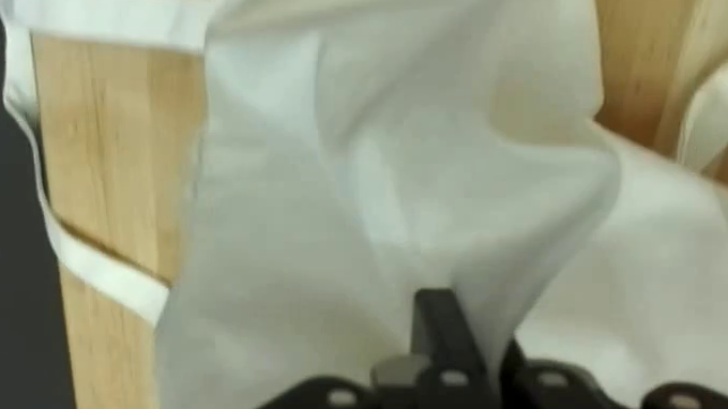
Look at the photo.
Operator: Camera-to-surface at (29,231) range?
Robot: approx. 195.6 centimeters
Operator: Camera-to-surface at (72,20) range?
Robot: approx. 40.5 centimeters
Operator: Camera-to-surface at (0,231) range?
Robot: approx. 199.4 centimeters
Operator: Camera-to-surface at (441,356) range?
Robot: approx. 13.7 centimeters
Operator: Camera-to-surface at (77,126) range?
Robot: approx. 43.4 centimeters
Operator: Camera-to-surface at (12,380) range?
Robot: approx. 225.7 centimeters
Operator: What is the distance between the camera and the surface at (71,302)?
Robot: approx. 49.7 centimeters
